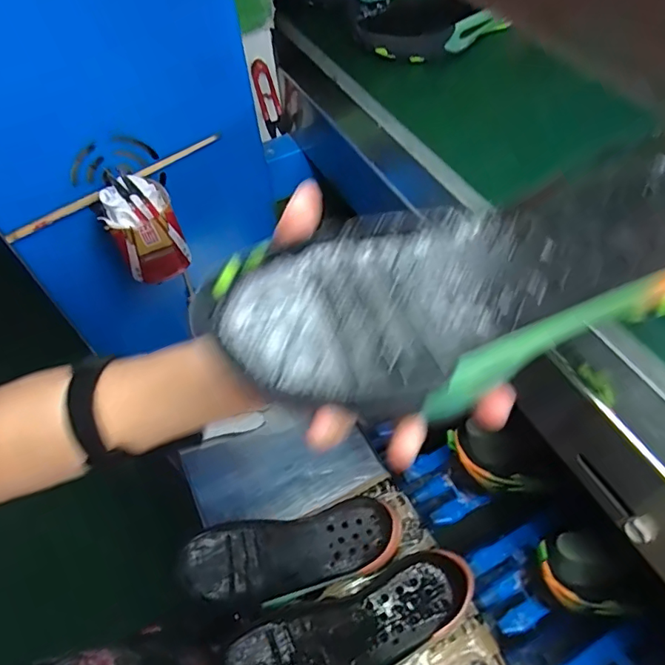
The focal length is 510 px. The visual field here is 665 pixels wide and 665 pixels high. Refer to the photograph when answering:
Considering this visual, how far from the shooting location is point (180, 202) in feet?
1.960

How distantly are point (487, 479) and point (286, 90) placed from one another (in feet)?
1.695

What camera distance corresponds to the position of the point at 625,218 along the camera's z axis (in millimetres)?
275

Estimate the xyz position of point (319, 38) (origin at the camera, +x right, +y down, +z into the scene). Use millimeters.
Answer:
(-16, -363, 632)

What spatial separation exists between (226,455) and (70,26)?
514 millimetres

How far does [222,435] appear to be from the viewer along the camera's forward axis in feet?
2.350

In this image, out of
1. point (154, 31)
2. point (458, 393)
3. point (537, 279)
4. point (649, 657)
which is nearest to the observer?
point (458, 393)

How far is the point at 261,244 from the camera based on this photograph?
0.862 ft

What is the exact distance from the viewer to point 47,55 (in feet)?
1.619

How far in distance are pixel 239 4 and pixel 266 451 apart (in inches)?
20.51

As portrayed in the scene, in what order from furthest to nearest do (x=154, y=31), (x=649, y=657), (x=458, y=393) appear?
(x=649, y=657), (x=154, y=31), (x=458, y=393)

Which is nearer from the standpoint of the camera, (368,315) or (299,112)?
(368,315)

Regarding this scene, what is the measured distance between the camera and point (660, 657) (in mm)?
552

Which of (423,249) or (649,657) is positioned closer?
(423,249)

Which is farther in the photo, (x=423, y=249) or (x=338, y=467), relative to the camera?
(x=338, y=467)

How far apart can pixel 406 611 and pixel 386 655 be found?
0.047 metres

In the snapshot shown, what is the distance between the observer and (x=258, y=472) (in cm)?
68.6

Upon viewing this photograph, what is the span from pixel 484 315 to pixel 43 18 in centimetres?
46.7

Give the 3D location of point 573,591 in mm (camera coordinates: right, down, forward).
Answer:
(255, 274, 543)

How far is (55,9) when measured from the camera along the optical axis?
0.445 meters

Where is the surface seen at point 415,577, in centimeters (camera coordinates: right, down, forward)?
(9.3, 27.5, 57.5)

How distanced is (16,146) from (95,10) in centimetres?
18.9

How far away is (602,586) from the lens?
53.2 centimetres
